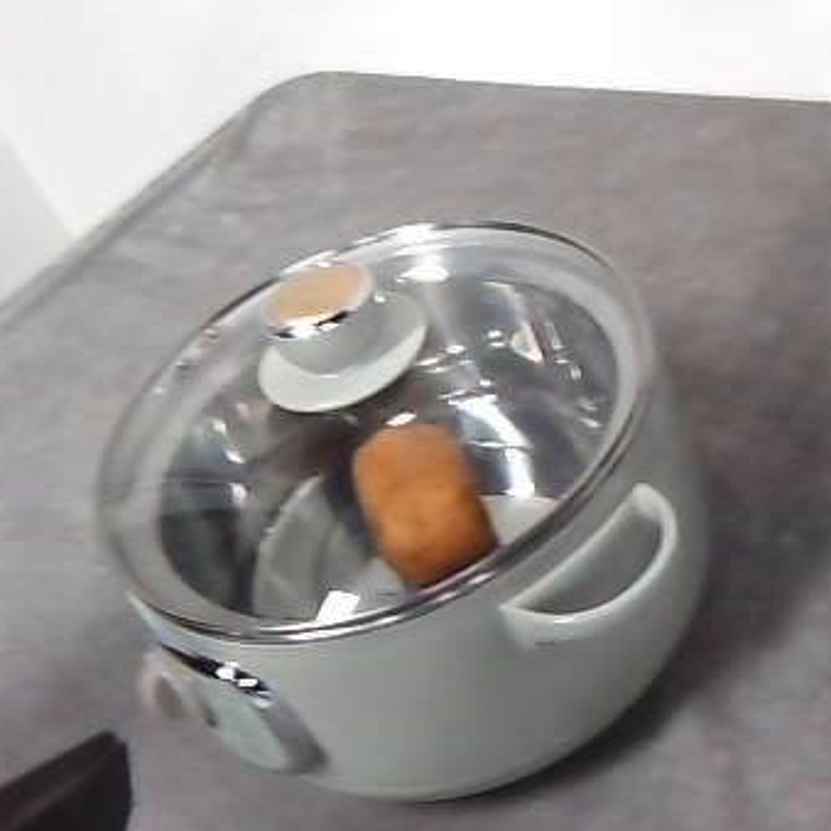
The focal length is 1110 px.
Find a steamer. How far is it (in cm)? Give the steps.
Location: (552, 694)
Opposite edges: (139, 609), (683, 428)
Span in pixels = sqrt((683 - 139)**2 + (609 - 428)**2) = 573 px
Real span ~ 22.3 cm
Depth = focal length * real span / span in pixels = 1110 * 22.3 / 573 = 43.2 cm
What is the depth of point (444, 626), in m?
0.378
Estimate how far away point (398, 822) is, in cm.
47.8
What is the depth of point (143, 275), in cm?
87.4
